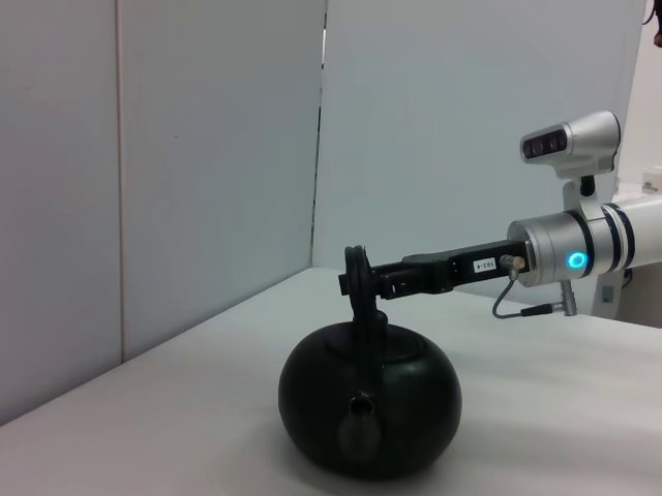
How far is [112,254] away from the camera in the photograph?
56.8 centimetres

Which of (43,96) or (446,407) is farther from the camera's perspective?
(43,96)

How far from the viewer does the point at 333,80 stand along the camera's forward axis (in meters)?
0.896

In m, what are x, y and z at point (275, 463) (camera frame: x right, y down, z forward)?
(-0.035, 0.153, 0.454)

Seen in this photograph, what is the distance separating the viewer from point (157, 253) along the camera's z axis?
62.5cm

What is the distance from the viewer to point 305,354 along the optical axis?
0.435 metres

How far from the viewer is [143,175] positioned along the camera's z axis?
0.587 m

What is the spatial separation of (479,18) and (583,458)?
0.554 metres

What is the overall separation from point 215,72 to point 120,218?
7.70 inches

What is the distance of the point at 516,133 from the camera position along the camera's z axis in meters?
0.815

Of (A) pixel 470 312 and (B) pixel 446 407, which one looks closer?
(B) pixel 446 407

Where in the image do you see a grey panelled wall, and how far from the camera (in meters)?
(208, 155), 0.675 meters

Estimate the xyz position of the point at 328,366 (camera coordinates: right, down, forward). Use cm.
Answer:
(0.3, 7.7, 41.9)

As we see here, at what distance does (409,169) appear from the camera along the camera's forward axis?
881mm

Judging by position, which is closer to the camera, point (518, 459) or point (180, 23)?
point (518, 459)

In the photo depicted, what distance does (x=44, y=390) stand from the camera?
1.724 ft

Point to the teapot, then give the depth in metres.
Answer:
(371,408), 0.401 metres

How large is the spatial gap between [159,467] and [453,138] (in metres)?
0.582

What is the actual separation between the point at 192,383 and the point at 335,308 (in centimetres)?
26.0

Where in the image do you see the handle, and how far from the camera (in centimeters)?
[361,300], 40.8 centimeters
